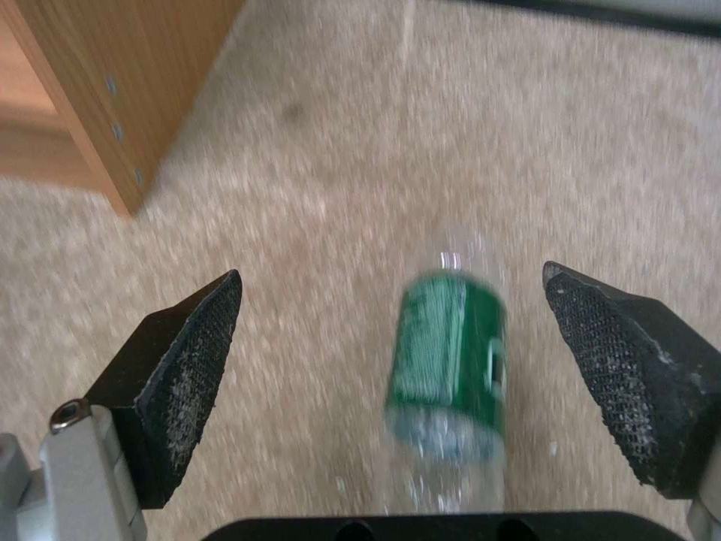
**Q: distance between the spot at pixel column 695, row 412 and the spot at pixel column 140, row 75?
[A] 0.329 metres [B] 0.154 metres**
A

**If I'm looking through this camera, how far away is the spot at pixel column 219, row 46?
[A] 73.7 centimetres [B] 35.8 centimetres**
B

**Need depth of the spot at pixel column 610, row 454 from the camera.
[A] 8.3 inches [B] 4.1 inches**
A

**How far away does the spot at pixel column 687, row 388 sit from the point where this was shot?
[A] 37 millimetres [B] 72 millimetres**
B

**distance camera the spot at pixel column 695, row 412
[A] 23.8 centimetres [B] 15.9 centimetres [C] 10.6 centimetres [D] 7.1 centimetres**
D

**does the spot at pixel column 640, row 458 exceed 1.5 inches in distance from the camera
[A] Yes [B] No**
A

